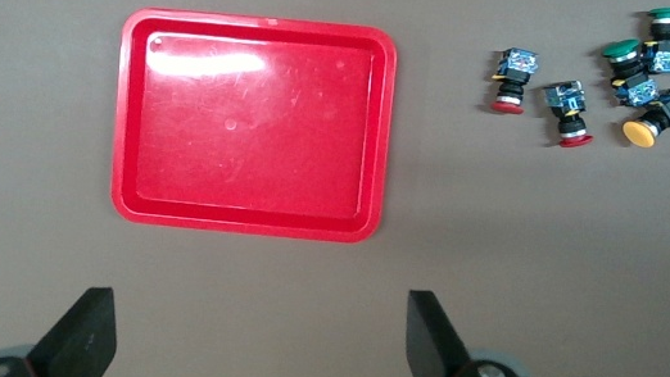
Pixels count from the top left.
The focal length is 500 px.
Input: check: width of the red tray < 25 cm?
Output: no
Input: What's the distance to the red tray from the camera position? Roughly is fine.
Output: around 63 cm
